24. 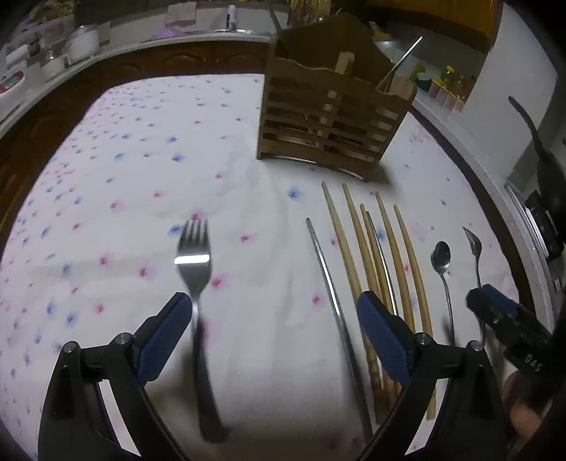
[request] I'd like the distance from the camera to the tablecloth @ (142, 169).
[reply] 198 mm
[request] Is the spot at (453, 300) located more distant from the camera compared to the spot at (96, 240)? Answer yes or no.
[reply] Yes
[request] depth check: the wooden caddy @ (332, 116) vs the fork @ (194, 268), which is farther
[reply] The wooden caddy
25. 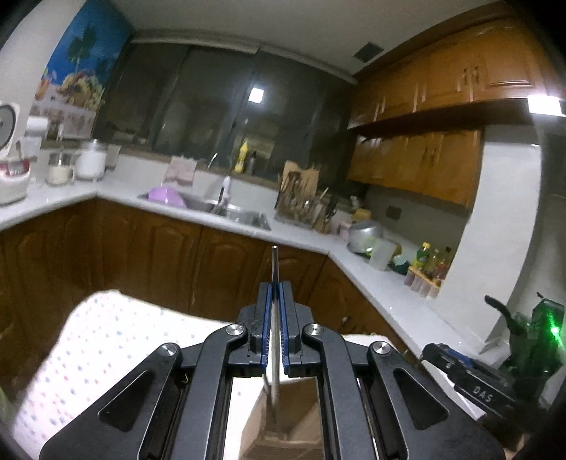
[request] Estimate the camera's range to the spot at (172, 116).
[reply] 1533 mm
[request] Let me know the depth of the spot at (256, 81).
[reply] 1548 mm
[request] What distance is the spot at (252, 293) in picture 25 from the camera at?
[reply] 1246 mm
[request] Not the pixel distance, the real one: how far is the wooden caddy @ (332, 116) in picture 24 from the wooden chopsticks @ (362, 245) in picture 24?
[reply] 127 mm
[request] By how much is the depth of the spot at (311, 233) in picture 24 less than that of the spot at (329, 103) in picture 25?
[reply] 1478 mm
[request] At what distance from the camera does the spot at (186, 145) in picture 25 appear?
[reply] 1611 mm
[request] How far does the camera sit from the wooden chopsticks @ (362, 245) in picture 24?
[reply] 189 mm
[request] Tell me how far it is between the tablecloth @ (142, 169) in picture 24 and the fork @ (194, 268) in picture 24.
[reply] 135 mm
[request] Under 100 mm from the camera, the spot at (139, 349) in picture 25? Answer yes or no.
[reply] No
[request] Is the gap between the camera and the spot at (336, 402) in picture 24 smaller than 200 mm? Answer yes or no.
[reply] Yes
